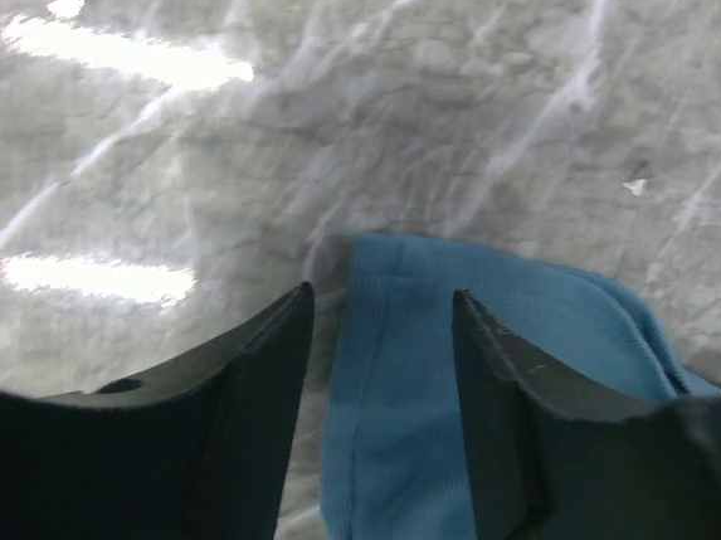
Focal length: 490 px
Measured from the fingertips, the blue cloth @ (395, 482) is 7 cm away.
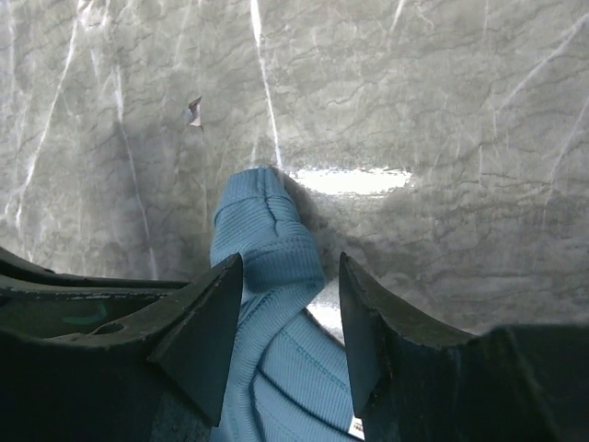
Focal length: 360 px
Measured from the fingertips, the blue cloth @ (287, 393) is 8 cm away.
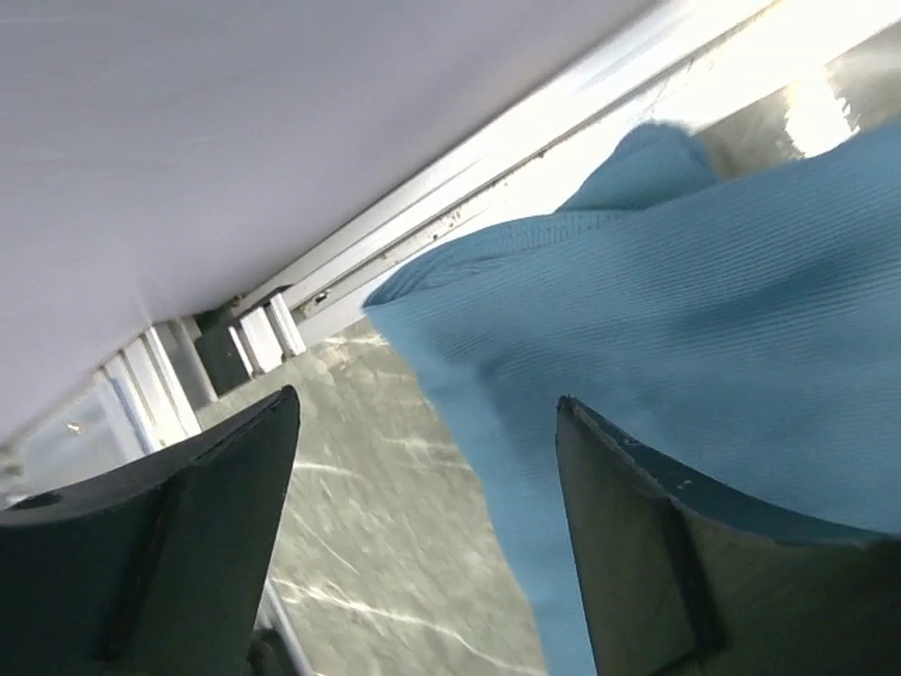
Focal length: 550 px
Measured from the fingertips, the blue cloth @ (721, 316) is 9 cm away.
